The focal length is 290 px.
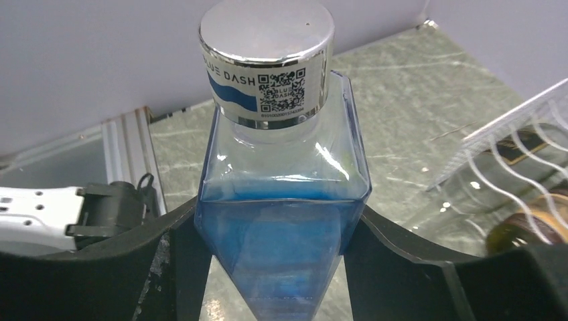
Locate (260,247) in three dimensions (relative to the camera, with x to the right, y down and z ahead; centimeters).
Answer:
(-1.0, 3.2, 10.5)

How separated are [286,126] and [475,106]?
0.615 metres

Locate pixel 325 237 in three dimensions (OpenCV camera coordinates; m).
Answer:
(0.013, 0.027, 0.101)

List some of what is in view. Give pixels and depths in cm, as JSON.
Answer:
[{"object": "silver cap", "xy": [266, 40], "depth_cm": 7.2}]

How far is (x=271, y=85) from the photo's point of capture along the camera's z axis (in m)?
0.073

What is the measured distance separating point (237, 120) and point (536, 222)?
0.445 meters

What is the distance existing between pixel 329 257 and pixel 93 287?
79 mm

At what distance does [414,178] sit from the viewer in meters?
0.497

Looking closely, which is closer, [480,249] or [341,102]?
[341,102]

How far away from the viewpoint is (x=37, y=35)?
43.6cm

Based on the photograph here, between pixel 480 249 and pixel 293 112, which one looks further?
pixel 480 249

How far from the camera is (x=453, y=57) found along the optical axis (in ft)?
2.118

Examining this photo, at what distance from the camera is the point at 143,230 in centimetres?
9.2

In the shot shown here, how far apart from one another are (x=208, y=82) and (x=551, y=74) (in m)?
0.656

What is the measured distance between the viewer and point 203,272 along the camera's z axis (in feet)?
0.401

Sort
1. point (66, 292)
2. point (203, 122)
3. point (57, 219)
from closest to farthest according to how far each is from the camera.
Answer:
point (66, 292), point (57, 219), point (203, 122)

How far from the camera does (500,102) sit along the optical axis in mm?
571

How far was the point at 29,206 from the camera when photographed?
30.6cm
